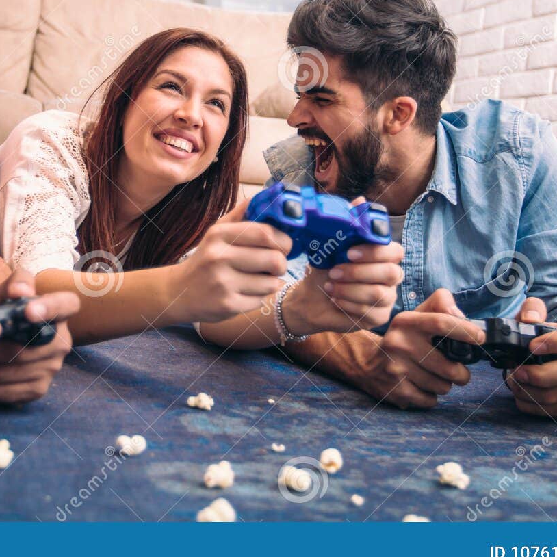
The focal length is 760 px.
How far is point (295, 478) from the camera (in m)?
0.642
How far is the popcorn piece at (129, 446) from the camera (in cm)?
69.1
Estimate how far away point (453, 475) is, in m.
0.697
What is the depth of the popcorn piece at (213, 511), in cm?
56.6
